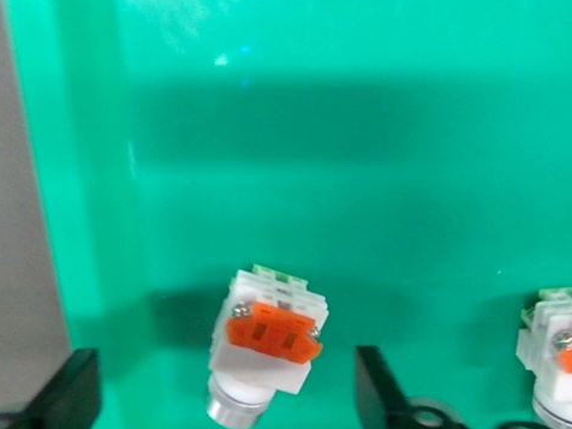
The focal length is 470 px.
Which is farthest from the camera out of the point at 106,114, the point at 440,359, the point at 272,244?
the point at 440,359

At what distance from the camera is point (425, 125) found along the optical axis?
17.8 centimetres

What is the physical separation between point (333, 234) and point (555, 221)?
91mm

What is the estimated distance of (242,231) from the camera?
0.19 meters

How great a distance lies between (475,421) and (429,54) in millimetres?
176

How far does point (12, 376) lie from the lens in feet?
0.70

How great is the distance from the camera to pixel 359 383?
0.483 ft

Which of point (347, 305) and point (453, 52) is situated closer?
point (453, 52)

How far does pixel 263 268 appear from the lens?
197 millimetres

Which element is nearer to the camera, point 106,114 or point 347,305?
point 106,114

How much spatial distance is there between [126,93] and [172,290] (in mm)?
85

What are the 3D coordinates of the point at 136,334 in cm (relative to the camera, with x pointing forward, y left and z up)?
(19.5, 6.4, -5.1)

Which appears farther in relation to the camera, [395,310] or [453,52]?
[395,310]

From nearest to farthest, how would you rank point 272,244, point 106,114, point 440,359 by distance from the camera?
point 106,114
point 272,244
point 440,359

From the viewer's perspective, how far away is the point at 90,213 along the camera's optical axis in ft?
0.53

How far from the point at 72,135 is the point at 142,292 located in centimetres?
7.6

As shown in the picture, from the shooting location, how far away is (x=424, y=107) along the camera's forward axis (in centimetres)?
17.5

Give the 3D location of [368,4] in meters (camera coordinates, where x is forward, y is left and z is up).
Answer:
(0.161, -0.028, 0.073)

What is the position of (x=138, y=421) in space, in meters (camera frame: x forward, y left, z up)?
(0.203, 0.065, -0.092)

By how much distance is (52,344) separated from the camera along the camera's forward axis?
0.680 ft

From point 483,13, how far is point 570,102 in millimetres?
48

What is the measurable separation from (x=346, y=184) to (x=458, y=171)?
0.04 metres

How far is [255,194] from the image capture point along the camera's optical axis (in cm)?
18.5
